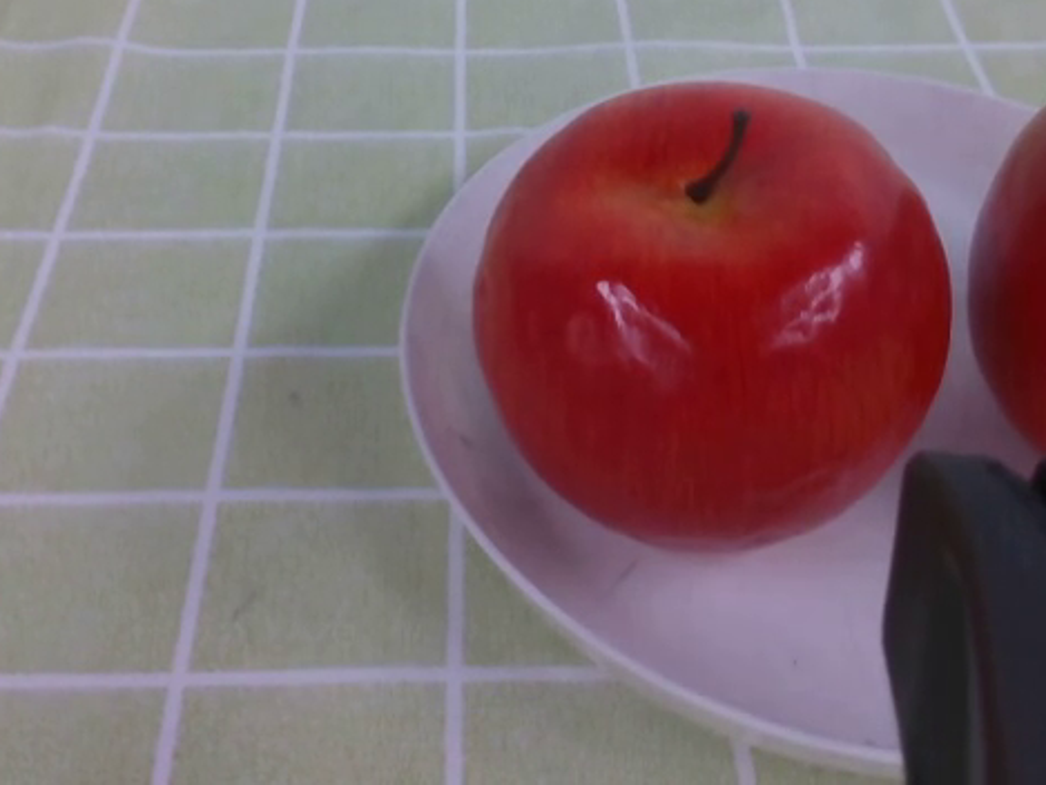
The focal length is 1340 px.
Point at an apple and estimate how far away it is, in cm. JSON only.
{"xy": [712, 295], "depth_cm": 20.7}
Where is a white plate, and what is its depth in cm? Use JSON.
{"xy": [757, 641], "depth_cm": 23.9}
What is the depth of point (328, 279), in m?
0.314
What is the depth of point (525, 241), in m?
0.222
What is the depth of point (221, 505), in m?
0.266
